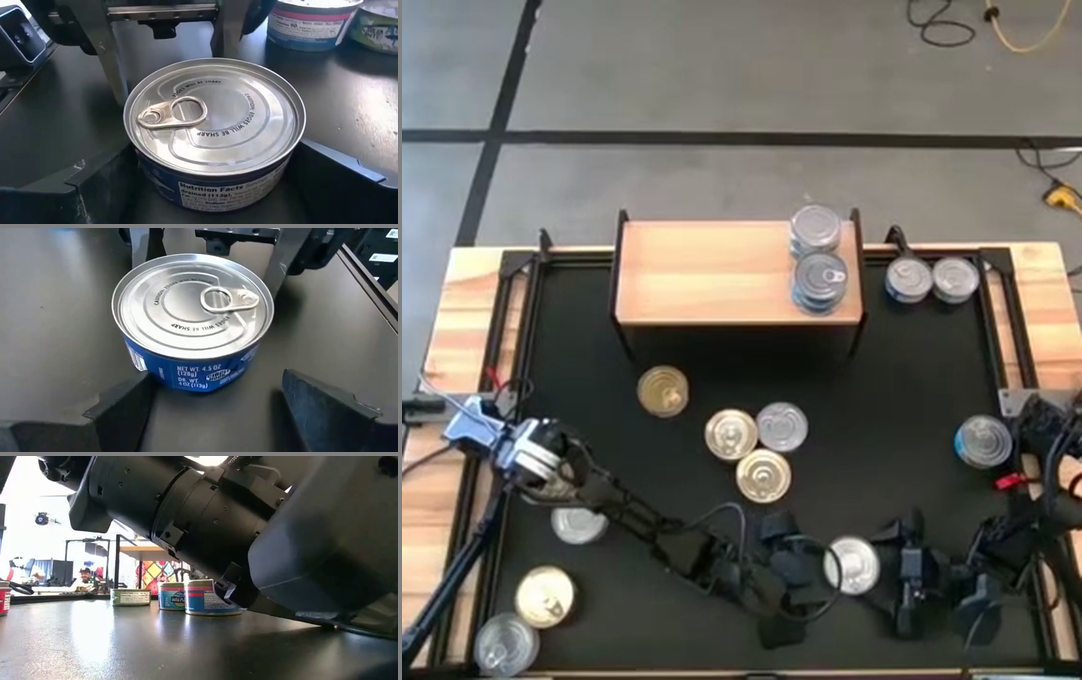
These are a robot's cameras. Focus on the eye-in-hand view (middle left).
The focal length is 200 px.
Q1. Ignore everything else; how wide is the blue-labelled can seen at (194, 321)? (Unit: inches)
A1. 3.0 inches.

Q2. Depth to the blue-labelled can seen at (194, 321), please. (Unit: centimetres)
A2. 9.5 centimetres.

